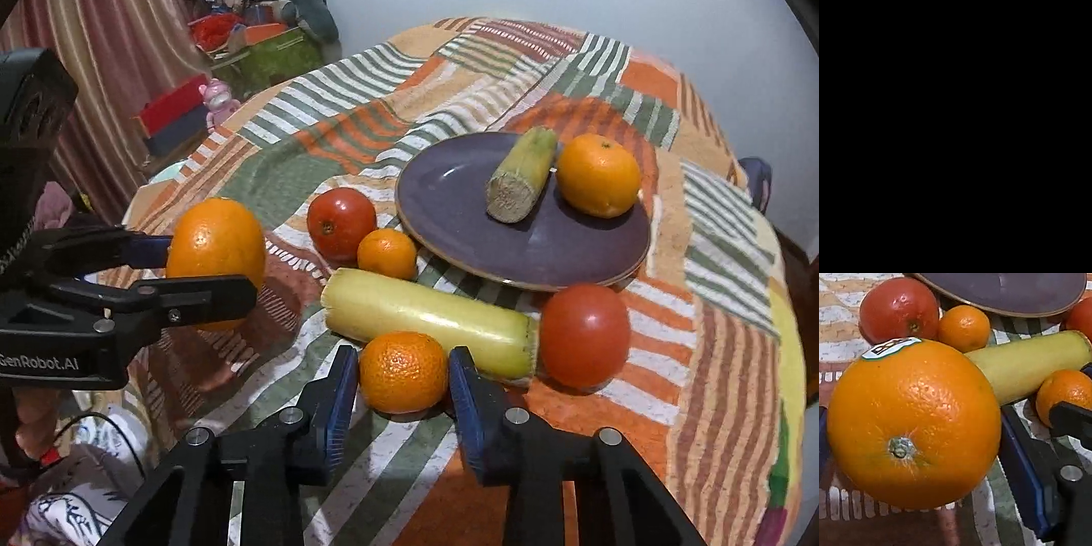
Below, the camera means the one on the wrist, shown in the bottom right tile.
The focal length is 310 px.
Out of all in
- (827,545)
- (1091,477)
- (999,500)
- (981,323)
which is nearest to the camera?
(1091,477)

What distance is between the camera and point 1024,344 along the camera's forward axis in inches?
7.39

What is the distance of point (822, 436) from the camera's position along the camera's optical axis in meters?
0.10

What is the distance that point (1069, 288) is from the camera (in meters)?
0.24

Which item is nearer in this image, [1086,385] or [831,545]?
[831,545]

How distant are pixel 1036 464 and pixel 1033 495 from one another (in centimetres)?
1.0

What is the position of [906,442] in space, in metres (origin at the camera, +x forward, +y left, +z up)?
(0.090, 0.014, -0.010)

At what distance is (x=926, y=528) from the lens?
0.14 meters

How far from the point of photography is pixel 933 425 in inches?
3.58

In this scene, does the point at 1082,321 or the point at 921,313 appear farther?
the point at 1082,321

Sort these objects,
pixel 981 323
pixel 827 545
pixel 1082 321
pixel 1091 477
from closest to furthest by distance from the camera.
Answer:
1. pixel 1091 477
2. pixel 827 545
3. pixel 981 323
4. pixel 1082 321

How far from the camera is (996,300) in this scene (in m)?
0.22

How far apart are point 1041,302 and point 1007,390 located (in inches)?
3.94

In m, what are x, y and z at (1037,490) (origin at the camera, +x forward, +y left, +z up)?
(0.081, -0.022, -0.023)

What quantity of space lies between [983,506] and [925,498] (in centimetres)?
6.1

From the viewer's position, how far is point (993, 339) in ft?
0.69

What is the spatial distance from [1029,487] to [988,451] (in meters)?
0.02

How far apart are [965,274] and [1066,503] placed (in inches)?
7.82

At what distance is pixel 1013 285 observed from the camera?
237 millimetres

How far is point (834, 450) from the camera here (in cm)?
10.0

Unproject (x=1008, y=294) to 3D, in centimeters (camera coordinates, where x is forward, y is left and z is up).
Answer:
(23.1, -4.4, 9.0)

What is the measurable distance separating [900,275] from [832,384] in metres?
0.10

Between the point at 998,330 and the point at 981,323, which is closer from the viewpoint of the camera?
the point at 981,323
